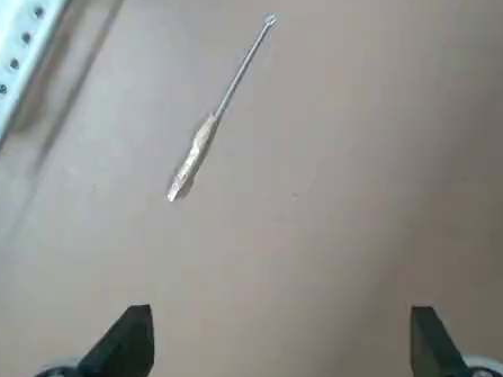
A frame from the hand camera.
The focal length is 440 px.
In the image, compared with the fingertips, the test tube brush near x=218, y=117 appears higher.
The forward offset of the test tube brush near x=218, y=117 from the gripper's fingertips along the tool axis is 26 centimetres.
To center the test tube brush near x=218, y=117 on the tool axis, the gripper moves 8 centimetres to the left and 6 centimetres up.
